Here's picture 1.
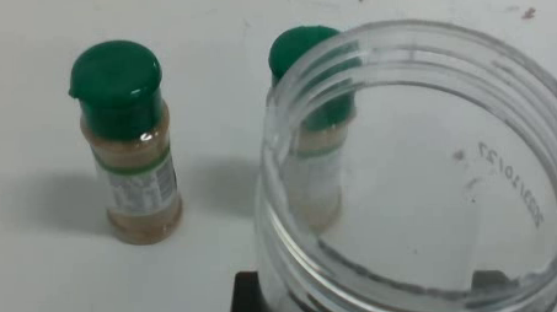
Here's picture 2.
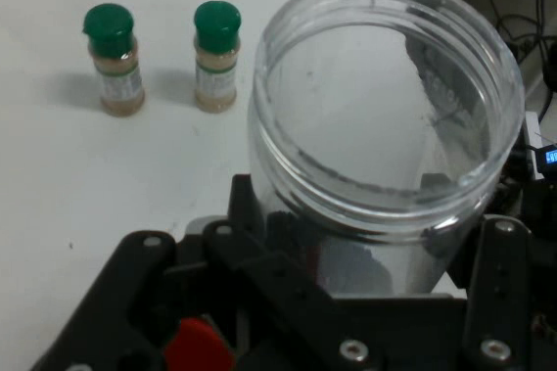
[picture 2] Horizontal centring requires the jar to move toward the right.
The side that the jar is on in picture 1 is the left.
